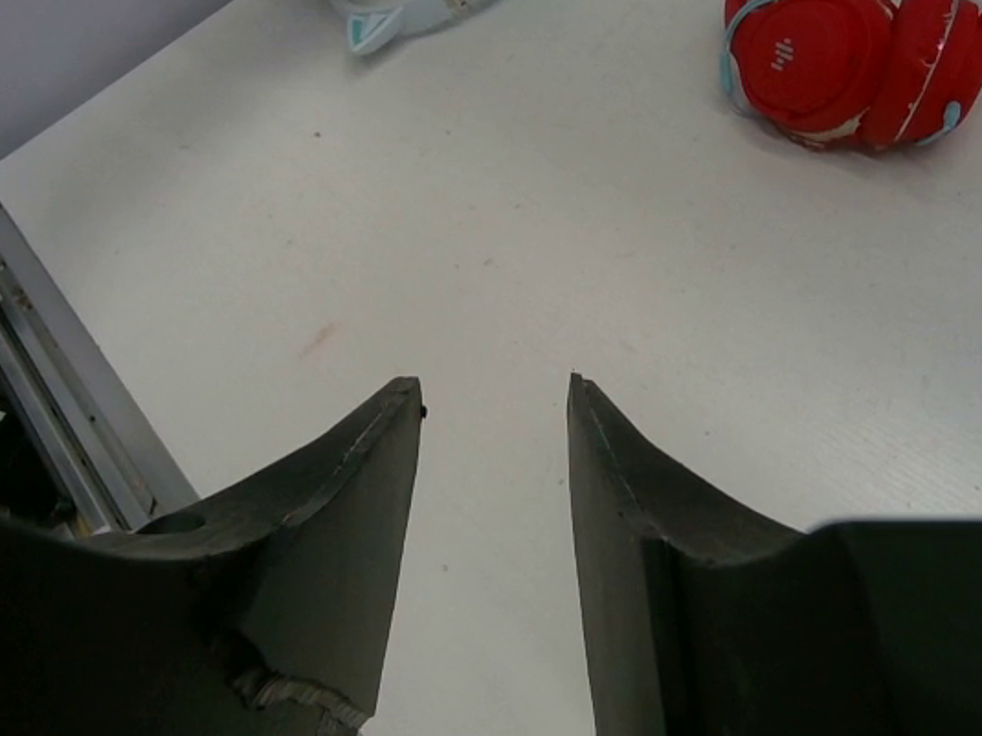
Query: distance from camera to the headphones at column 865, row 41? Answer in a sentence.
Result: The headphones at column 865, row 41 is at a depth of 0.359 meters.
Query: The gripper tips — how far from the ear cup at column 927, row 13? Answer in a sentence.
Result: The straight-line distance between the gripper tips and the ear cup at column 927, row 13 is 0.326 meters.
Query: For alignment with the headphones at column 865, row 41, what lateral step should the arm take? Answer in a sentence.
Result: The left/right displacement of the headphones at column 865, row 41 relative to the tool tip is 0.177 meters to the right.
